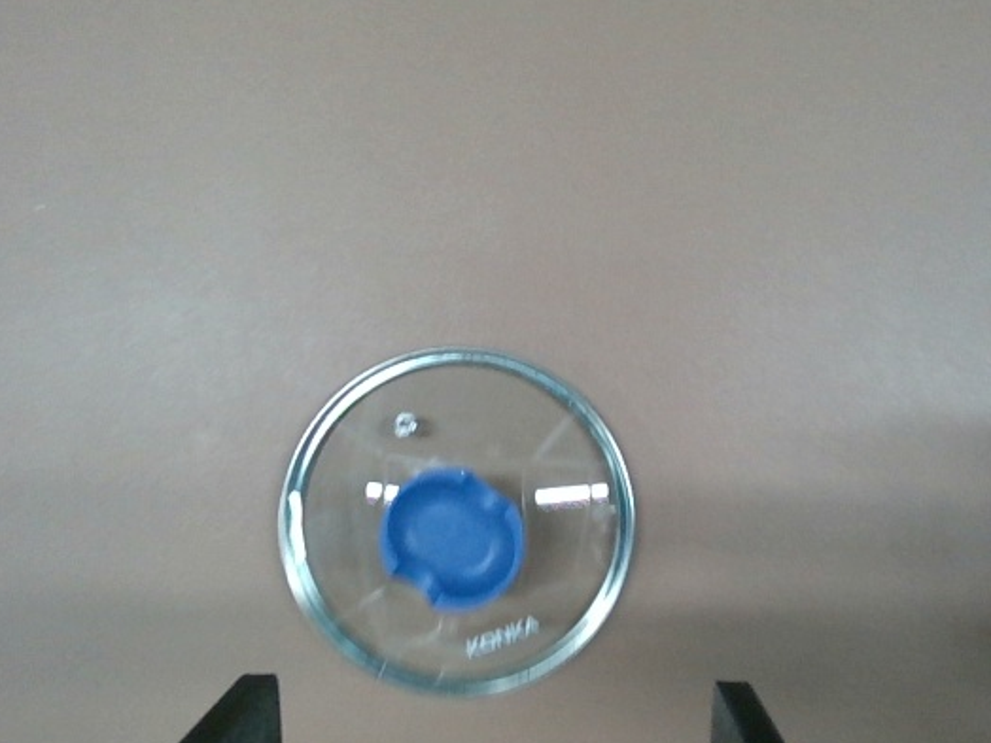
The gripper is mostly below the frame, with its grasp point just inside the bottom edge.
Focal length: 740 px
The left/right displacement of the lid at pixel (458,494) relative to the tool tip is 2.6 centimetres to the left.
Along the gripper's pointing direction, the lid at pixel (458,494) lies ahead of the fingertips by 15.3 centimetres.
